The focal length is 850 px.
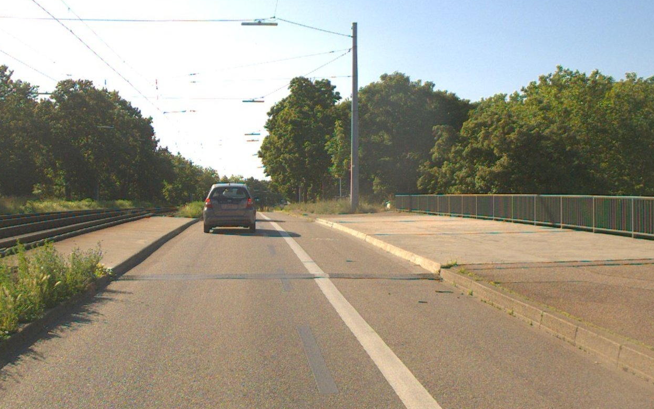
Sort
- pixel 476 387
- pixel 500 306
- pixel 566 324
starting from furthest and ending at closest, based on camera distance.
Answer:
pixel 500 306
pixel 566 324
pixel 476 387

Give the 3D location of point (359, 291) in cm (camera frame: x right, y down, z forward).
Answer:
(46, 120, 1239)

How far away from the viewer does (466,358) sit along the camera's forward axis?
25.6ft

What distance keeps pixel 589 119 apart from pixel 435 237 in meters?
44.4

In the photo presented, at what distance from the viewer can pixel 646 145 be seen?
5949 cm

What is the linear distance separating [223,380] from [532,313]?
4.88 meters

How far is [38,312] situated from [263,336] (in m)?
2.38

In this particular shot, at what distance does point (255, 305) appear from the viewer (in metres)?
10.7

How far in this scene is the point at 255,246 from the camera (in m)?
20.4

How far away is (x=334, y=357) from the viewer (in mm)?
7699

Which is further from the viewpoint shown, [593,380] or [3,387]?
[593,380]

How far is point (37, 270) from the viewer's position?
9676 mm

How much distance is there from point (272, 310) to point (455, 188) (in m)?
35.6

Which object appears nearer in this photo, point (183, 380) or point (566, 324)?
point (183, 380)

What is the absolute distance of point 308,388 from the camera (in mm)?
6618

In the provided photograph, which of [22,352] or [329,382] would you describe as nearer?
[329,382]

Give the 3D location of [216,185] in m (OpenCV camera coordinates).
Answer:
(-3.42, -0.58, 26.12)

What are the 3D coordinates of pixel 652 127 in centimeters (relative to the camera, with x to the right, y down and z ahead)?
(2247, -513, 6063)

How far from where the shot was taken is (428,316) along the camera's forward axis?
1035 cm

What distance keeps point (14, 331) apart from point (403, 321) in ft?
14.1

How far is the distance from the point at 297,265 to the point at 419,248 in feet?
11.4

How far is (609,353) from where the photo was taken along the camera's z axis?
8.18 meters

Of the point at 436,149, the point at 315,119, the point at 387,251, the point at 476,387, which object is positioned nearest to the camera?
the point at 476,387
